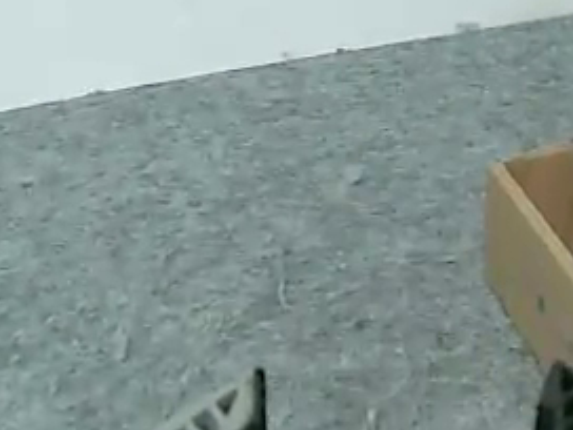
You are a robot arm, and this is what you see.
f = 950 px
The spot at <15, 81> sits 43.5 cm from the camera.
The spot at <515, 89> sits 39.1 cm from the camera.
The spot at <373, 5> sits 44.9 cm from the camera.
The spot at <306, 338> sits 29.7 cm from the camera.
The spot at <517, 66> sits 40.5 cm from the camera.
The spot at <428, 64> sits 41.4 cm from the camera.
